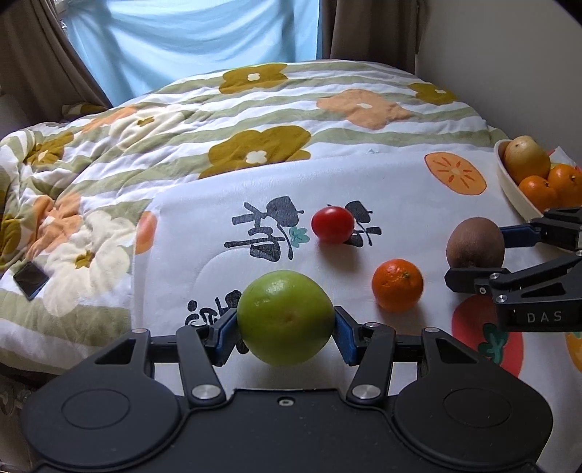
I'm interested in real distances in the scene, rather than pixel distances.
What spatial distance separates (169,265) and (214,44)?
1396 mm

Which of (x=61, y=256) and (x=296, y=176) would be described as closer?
(x=296, y=176)

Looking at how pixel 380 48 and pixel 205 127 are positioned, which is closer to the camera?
pixel 205 127

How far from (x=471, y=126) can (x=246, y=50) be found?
114.3 cm

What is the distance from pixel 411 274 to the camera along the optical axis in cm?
16.5

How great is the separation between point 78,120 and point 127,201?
0.76 meters

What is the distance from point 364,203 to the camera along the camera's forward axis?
24.4 cm

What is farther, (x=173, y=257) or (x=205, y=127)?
(x=205, y=127)

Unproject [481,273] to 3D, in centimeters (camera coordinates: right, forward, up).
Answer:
(12.5, 14.1, -1.3)

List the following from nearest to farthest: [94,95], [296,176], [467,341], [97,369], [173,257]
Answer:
[97,369]
[467,341]
[173,257]
[296,176]
[94,95]

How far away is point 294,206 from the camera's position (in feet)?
0.80

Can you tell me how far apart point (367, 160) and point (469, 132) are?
2.153 feet

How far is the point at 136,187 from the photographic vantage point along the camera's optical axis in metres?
0.59

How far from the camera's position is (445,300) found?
0.18m

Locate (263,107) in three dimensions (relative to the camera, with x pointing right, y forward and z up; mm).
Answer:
(-69, 743, 445)

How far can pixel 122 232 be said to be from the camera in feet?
1.63

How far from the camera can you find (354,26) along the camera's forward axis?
3.171 feet

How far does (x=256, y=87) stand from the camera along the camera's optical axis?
33.40 inches

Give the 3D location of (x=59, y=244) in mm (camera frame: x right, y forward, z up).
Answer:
(-555, 490, 20)

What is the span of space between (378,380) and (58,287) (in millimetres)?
599

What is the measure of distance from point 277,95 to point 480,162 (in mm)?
713

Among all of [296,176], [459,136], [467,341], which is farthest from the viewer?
[459,136]

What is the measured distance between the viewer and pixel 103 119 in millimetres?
774
